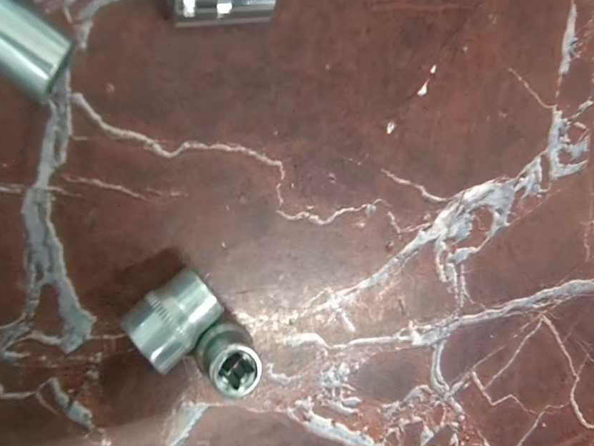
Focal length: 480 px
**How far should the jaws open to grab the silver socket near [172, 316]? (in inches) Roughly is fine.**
1

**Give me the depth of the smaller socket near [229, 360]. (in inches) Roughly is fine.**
5

